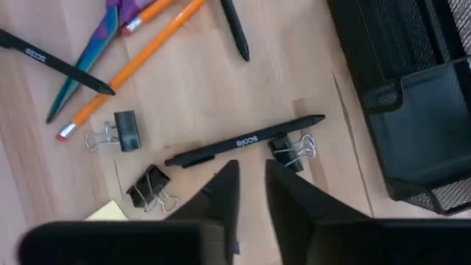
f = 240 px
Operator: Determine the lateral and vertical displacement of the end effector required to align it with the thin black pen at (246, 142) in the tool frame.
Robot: Left by 0.1 cm and down by 2.4 cm
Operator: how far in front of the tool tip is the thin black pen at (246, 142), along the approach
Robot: About 9.2 cm
